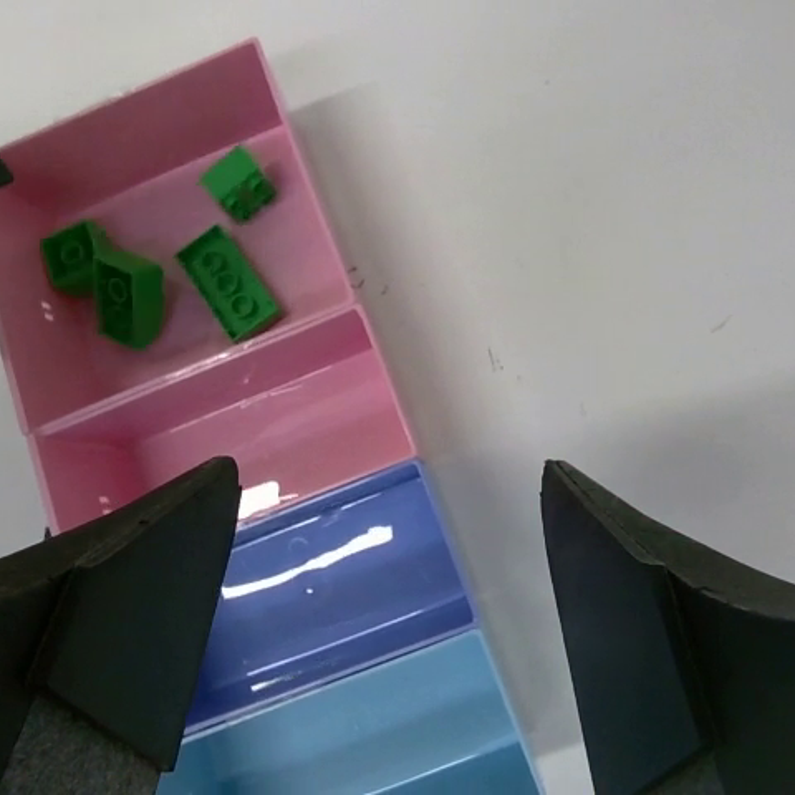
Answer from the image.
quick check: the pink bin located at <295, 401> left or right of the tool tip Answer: I'd say left.
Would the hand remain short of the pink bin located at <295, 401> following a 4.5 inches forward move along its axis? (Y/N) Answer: Y
